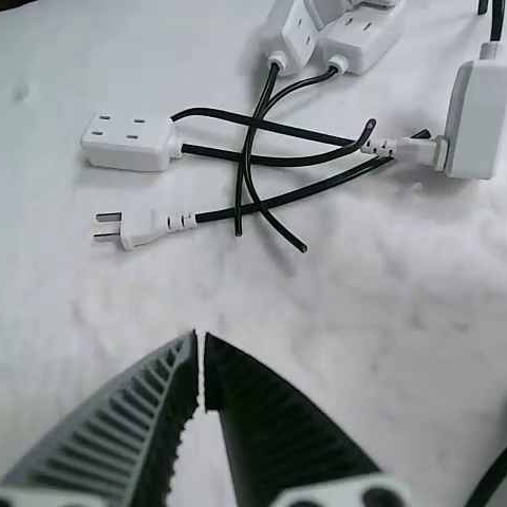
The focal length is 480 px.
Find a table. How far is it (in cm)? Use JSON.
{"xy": [4, 305], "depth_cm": 24.4}
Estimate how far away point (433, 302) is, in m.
0.201
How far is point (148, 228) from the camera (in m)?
0.239
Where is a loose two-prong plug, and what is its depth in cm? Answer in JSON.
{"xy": [135, 225], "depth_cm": 23.9}
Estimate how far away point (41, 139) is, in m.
0.304
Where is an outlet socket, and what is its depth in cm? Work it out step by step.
Pixel: (129, 143)
Opposite edges: (81, 140), (181, 147)
Apparent span = √((181 - 81)² + (147 - 140)²) = 100 px
True span ≈ 5.6 cm
Distance = focal length × true span / apparent span = 480 × 5.6 / 100 = 26.9 cm
